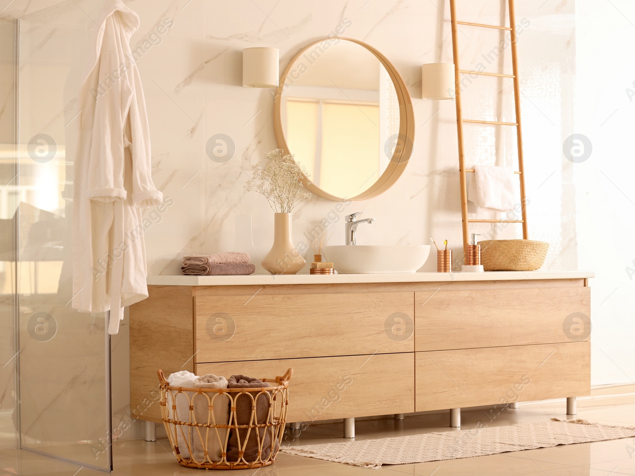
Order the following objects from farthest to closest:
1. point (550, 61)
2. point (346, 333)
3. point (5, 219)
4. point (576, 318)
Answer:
point (550, 61)
point (576, 318)
point (346, 333)
point (5, 219)

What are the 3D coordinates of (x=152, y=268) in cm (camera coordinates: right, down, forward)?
(-71, 13, 340)

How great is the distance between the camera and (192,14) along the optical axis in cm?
355

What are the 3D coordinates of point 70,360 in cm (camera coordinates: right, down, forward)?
(-80, 40, 257)

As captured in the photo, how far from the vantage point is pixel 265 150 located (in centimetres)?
371

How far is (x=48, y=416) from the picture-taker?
2.56 metres

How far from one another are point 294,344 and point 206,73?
1312 mm

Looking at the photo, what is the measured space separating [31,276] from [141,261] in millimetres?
352

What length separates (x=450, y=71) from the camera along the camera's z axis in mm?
4073

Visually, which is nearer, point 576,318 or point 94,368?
point 94,368

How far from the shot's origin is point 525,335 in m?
3.69

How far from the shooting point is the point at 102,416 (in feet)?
8.44

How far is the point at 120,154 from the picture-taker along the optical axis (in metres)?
2.58

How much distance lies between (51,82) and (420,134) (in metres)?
2.07

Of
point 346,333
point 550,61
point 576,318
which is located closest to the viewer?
point 346,333

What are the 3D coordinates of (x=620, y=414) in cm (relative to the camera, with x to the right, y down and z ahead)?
(148, 87, 392)

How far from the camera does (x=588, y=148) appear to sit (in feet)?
15.4

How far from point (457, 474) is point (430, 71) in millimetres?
2169

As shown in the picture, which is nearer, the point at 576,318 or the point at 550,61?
the point at 576,318

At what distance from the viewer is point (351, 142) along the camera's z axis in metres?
3.90

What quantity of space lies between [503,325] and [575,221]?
1.27 metres

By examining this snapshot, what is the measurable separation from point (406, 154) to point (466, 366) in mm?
1143
